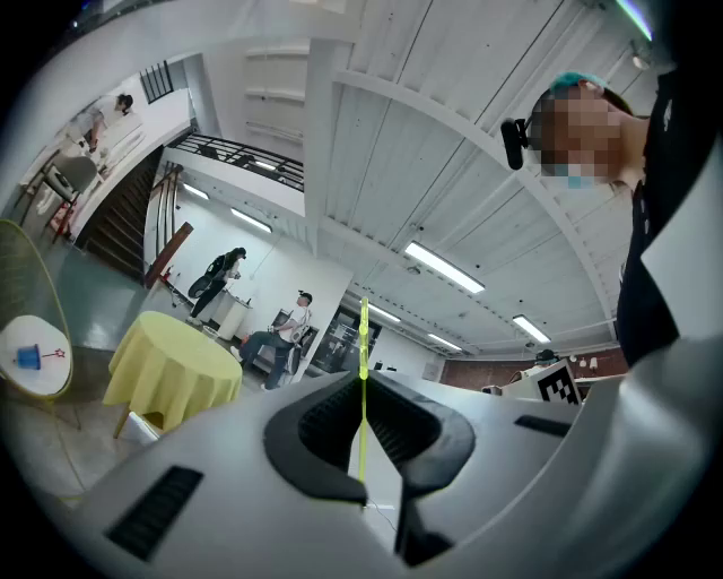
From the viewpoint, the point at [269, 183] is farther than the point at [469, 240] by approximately 0.66 meters.
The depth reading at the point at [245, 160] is 2.80 meters.
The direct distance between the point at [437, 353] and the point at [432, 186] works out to 4.92 meters.
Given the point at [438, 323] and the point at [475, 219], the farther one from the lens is the point at [438, 323].
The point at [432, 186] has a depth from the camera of 1.49 meters.
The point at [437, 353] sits 4.93 meters from the camera.
